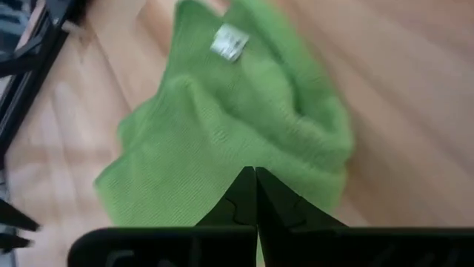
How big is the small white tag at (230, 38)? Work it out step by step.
True size ≈ 2.2 cm
Endpoints: (222, 56), (236, 28)
Size in pixels = √((236 - 222)² + (56 - 28)²) = 31 px
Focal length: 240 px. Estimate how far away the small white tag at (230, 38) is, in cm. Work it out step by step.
Depth = focal length · true size / size in pixels = 240 · 2.2 / 31 = 17.0 cm
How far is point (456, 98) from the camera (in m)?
0.111
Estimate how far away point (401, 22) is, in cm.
12.7
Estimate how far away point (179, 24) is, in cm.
19.3
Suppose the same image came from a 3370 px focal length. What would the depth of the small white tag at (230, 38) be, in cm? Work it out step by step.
Depth = focal length · true size / size in pixels = 3370 · 2.2 / 31 = 239.2 cm
